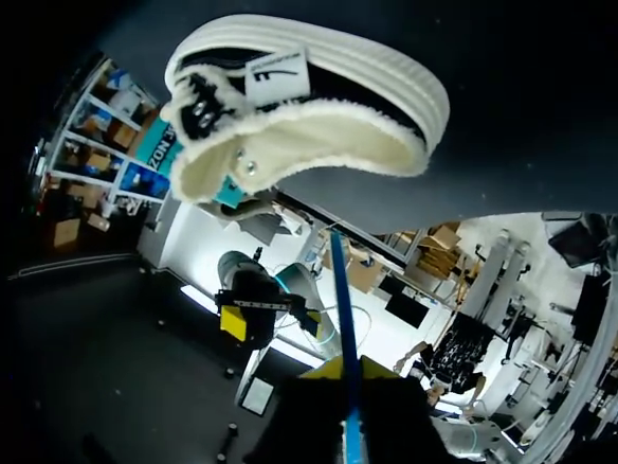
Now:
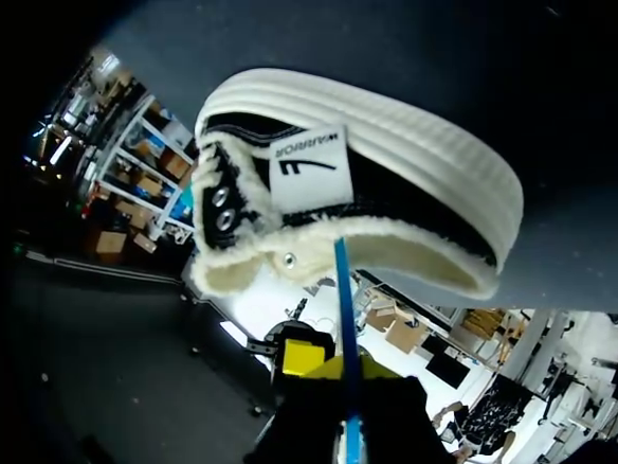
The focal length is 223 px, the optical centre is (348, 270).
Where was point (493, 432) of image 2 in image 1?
[461, 371]
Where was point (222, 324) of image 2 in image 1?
[183, 289]
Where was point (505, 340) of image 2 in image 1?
[461, 281]
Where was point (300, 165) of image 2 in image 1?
[270, 74]
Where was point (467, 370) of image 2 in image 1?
[426, 309]
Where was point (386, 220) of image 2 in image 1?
[335, 101]
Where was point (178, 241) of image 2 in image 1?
[130, 212]
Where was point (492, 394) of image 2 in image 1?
[454, 333]
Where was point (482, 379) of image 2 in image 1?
[441, 318]
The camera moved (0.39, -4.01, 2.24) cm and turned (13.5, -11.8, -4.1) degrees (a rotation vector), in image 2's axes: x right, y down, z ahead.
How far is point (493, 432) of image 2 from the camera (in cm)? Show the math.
Match in image 1: (461, 371)
Lens distortion: too large to triangulate
Depth by eye ≈ 104.8 cm
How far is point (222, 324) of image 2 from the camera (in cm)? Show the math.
Match in image 1: (183, 289)
Lens distortion: too large to triangulate
Depth by eye ≈ 338.7 cm
